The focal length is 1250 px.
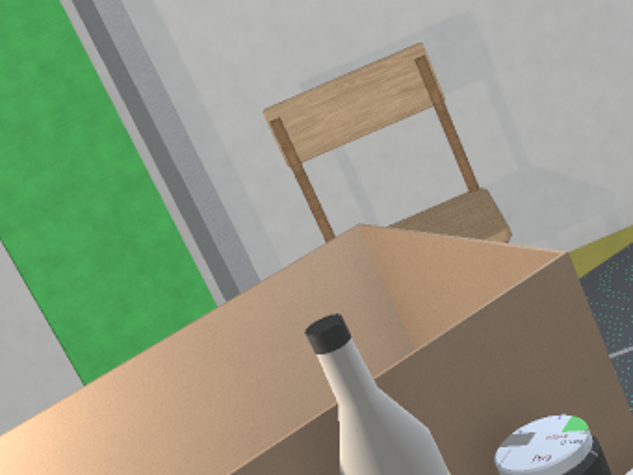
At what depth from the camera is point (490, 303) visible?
41.36 inches

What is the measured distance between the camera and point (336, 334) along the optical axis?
0.92 m

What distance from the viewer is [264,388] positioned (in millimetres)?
1401

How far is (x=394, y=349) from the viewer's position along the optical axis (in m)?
1.47
